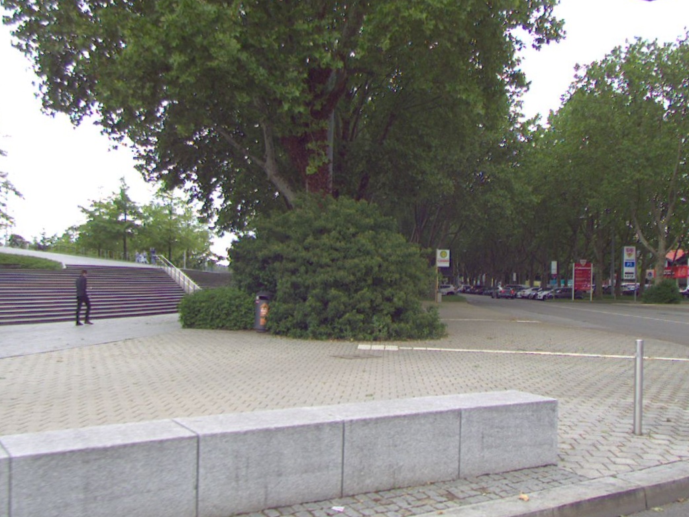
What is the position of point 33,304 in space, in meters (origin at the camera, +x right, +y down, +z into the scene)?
(-12.03, 1.71, 24.71)

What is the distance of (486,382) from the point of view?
30.9 ft

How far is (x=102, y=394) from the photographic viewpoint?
776 centimetres

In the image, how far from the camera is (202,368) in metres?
10.1

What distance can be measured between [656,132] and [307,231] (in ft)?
168

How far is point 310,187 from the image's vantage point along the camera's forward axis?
20.6m

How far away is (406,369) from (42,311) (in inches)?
723

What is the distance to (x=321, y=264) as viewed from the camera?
17.8m

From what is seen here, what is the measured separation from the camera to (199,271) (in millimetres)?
55546

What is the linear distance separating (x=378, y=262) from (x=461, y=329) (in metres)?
4.12

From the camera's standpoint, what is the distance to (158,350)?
40.6 feet

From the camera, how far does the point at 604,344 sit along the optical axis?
15.8 m

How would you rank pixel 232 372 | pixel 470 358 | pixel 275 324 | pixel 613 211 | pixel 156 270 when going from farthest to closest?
pixel 613 211 → pixel 156 270 → pixel 275 324 → pixel 470 358 → pixel 232 372

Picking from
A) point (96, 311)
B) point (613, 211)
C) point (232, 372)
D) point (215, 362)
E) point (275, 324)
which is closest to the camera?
point (232, 372)

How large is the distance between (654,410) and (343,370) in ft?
14.4

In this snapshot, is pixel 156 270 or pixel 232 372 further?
pixel 156 270

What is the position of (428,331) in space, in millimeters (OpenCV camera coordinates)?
(2154, 1807, 17025)

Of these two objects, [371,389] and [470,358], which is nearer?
[371,389]

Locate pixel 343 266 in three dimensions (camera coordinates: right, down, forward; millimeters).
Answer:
(-49, 199, 16868)

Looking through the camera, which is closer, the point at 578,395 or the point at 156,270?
the point at 578,395

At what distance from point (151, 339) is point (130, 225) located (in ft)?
191

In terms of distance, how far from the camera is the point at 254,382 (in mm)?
8839

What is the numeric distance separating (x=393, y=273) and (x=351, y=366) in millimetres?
6500
